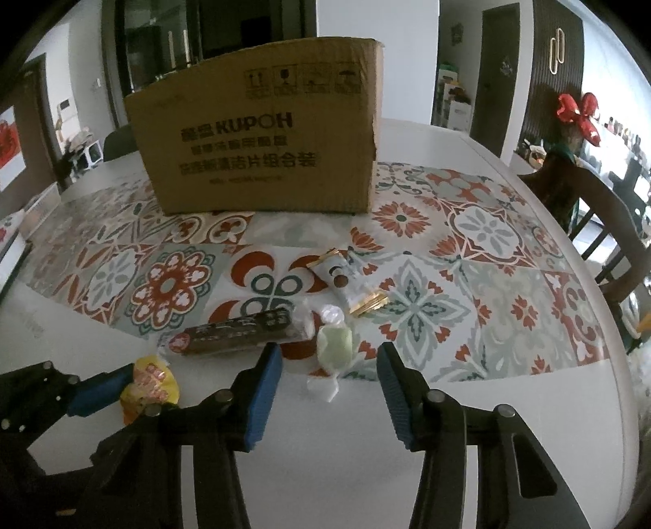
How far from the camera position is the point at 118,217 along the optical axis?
0.857 feet

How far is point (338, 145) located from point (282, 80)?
0.214 ft

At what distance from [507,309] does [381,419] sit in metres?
0.12

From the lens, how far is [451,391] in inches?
4.53

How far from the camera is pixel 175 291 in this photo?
0.17 m

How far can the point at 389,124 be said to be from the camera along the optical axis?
464mm

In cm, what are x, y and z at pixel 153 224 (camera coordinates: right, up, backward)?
(-20.4, 6.5, -23.4)

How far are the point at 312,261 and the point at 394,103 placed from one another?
4.254 ft

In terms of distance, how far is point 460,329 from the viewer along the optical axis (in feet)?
0.46

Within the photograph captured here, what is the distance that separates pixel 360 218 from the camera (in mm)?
217

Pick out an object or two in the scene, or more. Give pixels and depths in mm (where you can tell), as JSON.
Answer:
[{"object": "brown cardboard box", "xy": [261, 134], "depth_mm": 166}, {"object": "pale green wrapped candy", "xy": [335, 346], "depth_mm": 125}, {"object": "wooden chair", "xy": [602, 228]}, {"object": "white-and-gold packet", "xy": [346, 281], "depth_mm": 157}, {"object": "patterned tile mat", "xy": [468, 252], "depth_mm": 186}, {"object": "long dark snack bar", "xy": [240, 334], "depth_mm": 126}]

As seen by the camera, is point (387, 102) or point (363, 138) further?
point (387, 102)

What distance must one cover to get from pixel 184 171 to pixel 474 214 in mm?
293

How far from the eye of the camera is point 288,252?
19.0cm

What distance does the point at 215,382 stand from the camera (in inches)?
4.75

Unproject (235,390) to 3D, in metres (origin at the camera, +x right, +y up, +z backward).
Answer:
(-0.033, -0.039, -0.079)

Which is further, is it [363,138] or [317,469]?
[363,138]

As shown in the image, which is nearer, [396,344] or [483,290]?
[396,344]
